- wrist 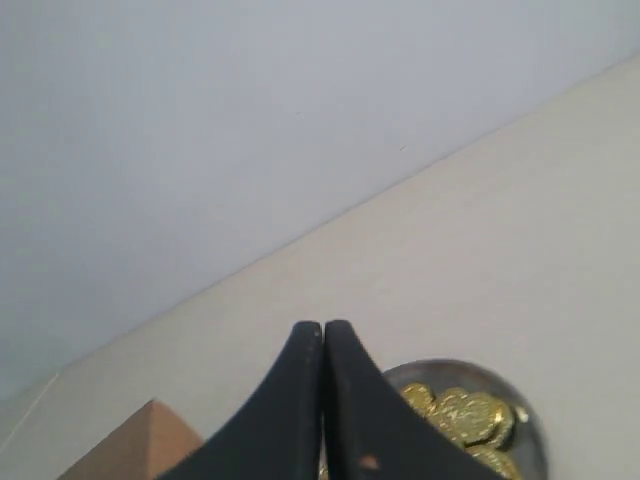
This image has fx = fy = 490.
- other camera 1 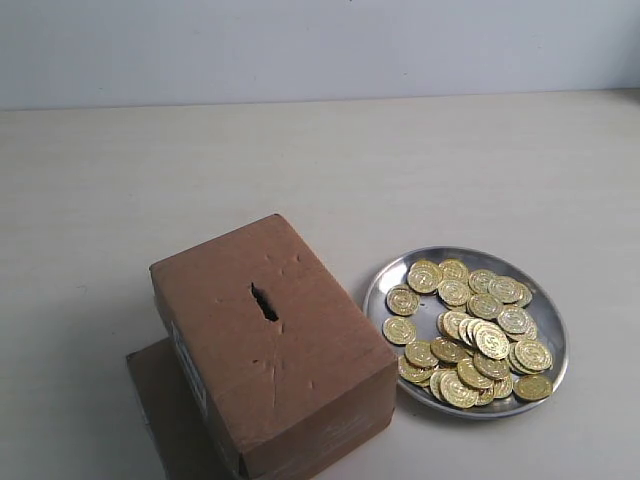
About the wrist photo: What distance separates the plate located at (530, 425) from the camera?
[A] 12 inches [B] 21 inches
[A]
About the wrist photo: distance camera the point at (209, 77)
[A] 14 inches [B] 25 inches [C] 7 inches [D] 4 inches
[B]
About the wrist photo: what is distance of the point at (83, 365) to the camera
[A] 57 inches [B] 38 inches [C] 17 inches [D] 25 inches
[B]
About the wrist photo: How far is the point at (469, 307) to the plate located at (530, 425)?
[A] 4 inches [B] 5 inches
[B]
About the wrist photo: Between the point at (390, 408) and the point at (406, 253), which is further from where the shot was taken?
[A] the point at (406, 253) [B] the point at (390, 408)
[A]
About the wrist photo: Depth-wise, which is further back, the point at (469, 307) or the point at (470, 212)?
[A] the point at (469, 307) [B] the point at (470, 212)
[B]
